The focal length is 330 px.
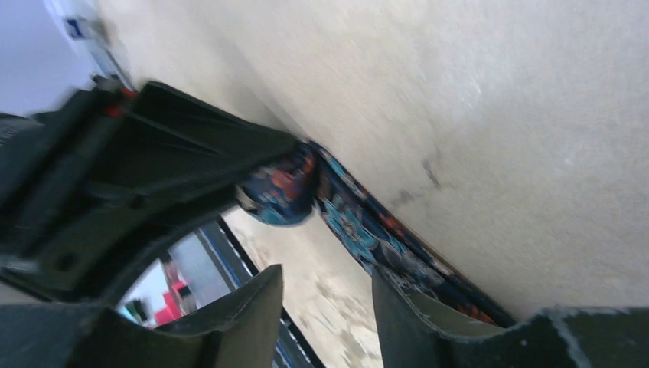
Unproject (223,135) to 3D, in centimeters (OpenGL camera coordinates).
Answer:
(-5.5, 2.7, -17.2)

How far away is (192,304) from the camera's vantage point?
0.868 m

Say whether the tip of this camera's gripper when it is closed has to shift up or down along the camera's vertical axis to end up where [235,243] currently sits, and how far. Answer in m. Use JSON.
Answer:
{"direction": "down", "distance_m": 0.027}

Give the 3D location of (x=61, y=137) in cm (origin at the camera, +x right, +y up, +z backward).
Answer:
(-11.4, 2.1, -13.9)

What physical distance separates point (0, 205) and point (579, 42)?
0.191 m

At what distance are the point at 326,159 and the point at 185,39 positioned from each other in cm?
17.8

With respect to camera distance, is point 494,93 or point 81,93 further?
point 81,93

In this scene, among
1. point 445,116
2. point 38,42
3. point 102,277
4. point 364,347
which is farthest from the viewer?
point 38,42

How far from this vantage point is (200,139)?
0.549 ft

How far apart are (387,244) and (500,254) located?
0.167 ft

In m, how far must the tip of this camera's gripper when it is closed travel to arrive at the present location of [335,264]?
0.072

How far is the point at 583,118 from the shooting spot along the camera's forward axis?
84 millimetres

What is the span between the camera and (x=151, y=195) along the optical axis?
14.2cm

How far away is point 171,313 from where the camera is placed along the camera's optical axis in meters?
1.057

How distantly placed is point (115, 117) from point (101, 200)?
4.1cm

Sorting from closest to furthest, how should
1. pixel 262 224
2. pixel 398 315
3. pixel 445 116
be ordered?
pixel 398 315
pixel 445 116
pixel 262 224

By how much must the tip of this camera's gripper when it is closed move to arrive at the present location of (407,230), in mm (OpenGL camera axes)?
(37, 17, -5)

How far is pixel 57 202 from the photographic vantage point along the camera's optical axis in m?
0.128

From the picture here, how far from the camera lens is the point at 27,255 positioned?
11.9 cm

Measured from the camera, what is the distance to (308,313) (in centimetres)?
29.1

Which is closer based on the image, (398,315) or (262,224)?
(398,315)

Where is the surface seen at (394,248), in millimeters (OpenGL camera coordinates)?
(30, -28, -154)

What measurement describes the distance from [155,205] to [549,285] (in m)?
0.155

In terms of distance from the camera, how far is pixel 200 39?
0.243 m

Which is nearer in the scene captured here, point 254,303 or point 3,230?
point 254,303

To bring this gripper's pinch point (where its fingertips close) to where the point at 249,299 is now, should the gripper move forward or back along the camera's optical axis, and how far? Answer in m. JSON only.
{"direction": "back", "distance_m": 0.052}

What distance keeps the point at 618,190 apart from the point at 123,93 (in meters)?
0.196
